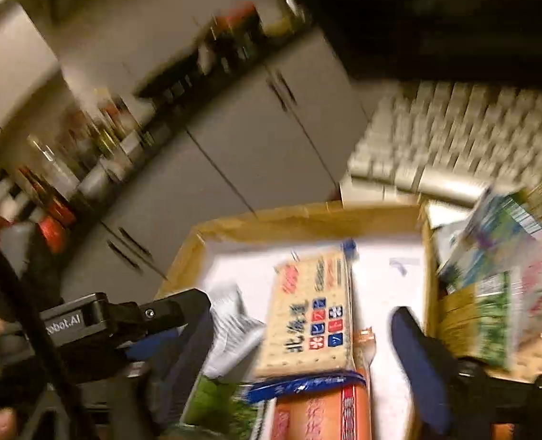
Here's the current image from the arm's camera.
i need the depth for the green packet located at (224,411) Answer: About 176 mm
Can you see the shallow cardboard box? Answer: Yes
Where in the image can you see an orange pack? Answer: (320,439)
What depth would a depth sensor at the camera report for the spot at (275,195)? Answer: About 1092 mm
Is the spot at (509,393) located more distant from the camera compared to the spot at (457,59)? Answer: No
